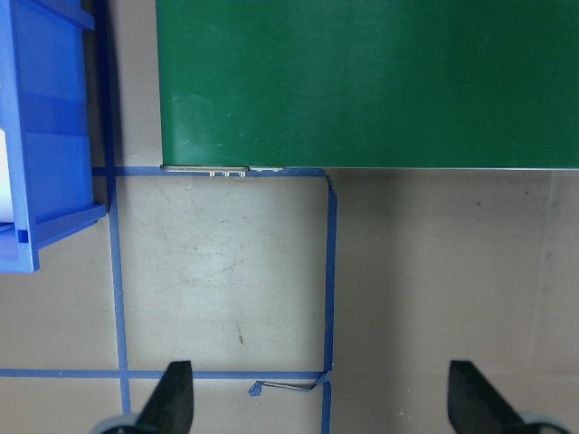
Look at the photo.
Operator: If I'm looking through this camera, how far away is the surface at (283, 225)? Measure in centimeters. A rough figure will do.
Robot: 47cm
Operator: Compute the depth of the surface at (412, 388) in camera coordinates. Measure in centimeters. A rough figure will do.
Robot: 51cm
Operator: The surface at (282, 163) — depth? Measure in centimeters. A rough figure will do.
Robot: 39cm
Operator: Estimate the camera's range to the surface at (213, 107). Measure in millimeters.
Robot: 380mm
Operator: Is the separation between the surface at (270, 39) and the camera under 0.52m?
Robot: yep
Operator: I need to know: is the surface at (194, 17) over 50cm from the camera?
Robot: nope
